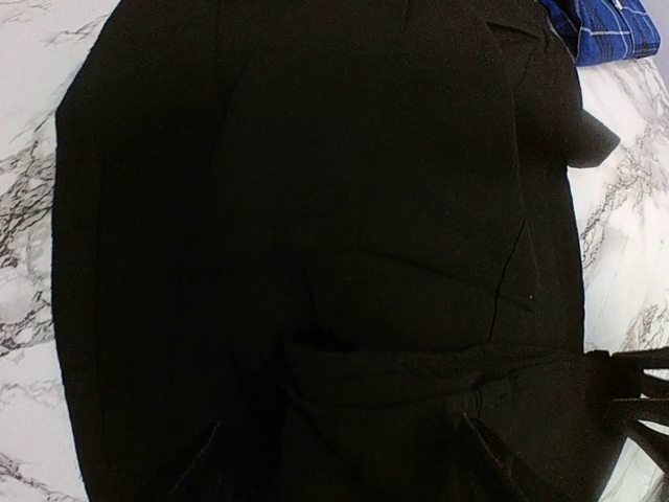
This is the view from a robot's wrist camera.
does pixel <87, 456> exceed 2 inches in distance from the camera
Yes
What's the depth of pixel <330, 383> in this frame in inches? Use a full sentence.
The z-distance from the camera to pixel <330, 383> is 3.7 inches.
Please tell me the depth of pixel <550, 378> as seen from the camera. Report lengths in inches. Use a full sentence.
In camera coordinates, pixel <550, 378> has a depth of 6.1 inches.
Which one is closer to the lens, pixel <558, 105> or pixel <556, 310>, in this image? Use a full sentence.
Looking at pixel <558, 105> and pixel <556, 310>, the camera sits closer to pixel <558, 105>.
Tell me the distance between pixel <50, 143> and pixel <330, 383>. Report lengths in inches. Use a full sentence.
Pixel <330, 383> lies at a distance from pixel <50, 143> of about 5.8 inches.
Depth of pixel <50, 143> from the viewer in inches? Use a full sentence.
The camera is separated from pixel <50, 143> by 4.3 inches.
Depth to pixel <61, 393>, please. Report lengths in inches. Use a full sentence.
Pixel <61, 393> is at a depth of 4.0 inches.
